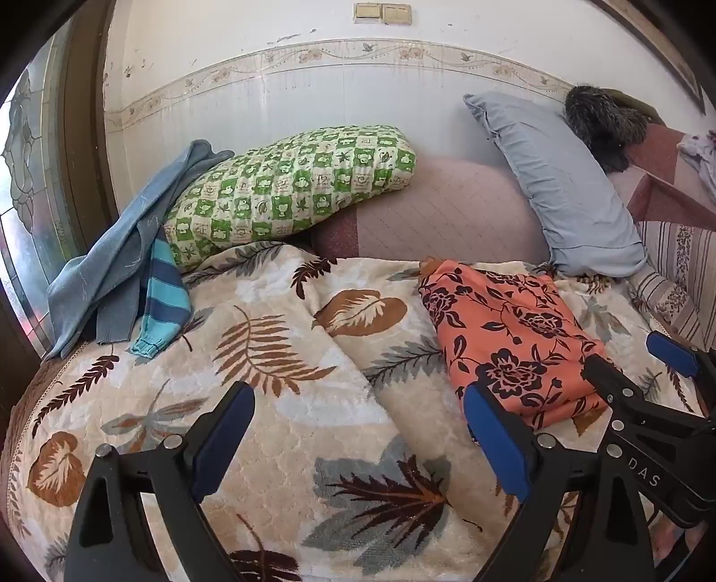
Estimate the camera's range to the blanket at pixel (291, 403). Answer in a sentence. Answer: The blanket at pixel (291, 403) is at a depth of 275 millimeters.
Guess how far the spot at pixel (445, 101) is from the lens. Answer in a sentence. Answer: The photo places the spot at pixel (445, 101) at a depth of 620 millimeters.
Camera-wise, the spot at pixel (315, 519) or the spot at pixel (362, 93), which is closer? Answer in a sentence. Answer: Of the spot at pixel (362, 93) and the spot at pixel (315, 519), the one nearer the lens is the spot at pixel (315, 519).
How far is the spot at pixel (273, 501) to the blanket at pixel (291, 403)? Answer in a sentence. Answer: From the spot at pixel (273, 501) to the blanket at pixel (291, 403) it is 110 millimeters.
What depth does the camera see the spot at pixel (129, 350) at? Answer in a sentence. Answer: The spot at pixel (129, 350) lies at roughly 321 millimeters from the camera.
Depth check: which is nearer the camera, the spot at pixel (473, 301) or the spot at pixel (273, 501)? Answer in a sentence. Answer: Of the spot at pixel (473, 301) and the spot at pixel (273, 501), nearest the camera position is the spot at pixel (273, 501).
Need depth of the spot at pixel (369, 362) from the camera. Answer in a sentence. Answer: By my estimate, the spot at pixel (369, 362) is 327 millimeters from the camera.
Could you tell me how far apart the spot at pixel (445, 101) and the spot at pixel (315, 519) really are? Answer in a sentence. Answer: The Euclidean distance from the spot at pixel (445, 101) to the spot at pixel (315, 519) measures 956 millimeters.
